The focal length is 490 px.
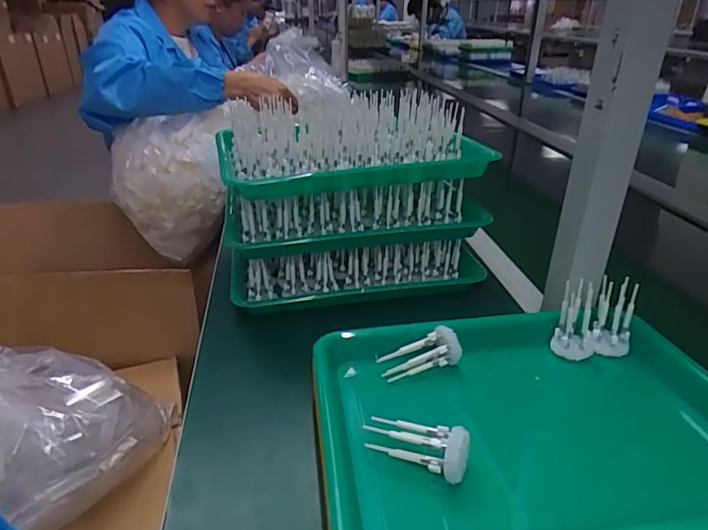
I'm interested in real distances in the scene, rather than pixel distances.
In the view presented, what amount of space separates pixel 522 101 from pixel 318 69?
5.617 ft

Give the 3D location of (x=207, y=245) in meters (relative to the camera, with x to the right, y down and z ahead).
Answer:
(-0.304, -0.041, 1.018)

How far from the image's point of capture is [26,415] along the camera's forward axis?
55.4 cm

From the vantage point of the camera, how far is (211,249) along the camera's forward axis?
102.1cm

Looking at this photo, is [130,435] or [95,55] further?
[95,55]

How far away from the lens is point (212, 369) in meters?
0.527

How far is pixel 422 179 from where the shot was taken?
0.577 meters

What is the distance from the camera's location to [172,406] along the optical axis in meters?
0.725

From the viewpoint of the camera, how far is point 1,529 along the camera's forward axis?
0.315 m

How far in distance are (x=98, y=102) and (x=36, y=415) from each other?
62.3 centimetres

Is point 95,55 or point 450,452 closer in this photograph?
point 450,452

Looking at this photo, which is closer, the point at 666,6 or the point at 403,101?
the point at 666,6

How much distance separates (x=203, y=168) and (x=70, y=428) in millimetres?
529

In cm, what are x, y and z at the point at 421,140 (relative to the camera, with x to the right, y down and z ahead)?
(9.3, -17.1, 67.5)

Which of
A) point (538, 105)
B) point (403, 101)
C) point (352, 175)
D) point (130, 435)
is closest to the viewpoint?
point (352, 175)

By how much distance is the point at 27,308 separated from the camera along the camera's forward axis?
2.781ft

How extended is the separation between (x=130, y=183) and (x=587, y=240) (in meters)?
0.831

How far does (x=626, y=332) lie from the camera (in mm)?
483

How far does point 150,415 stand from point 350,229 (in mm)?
378

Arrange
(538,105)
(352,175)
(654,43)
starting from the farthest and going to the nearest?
(538,105), (352,175), (654,43)

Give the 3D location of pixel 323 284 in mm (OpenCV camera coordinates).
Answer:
(-40, 26, 640)

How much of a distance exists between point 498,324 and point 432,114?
0.307 m

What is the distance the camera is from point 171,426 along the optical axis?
0.708 metres
